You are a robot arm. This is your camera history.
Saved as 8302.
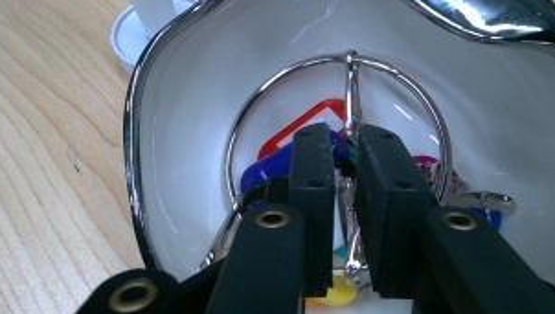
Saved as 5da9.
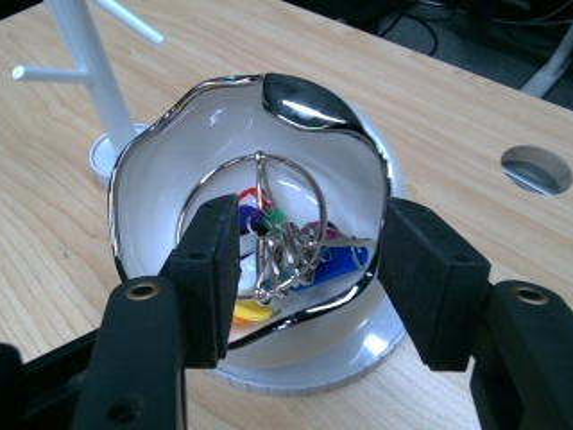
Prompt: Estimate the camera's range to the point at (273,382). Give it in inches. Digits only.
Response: 7.6

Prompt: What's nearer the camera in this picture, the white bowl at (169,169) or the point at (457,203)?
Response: white bowl at (169,169)

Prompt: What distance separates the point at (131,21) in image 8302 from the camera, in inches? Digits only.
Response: 9.2

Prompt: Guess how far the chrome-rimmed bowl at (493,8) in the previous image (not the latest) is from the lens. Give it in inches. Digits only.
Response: 3.2

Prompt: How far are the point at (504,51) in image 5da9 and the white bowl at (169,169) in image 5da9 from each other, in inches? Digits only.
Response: 66.4

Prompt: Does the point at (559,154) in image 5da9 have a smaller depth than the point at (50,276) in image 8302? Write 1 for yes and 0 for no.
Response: 0

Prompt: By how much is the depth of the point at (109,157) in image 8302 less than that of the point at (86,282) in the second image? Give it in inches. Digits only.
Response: 1.3

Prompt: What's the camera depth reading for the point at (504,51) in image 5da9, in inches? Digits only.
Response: 59.1

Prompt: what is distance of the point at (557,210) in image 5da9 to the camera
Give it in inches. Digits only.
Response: 10.6

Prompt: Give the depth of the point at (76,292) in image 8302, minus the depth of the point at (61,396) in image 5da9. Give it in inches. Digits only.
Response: 4.7

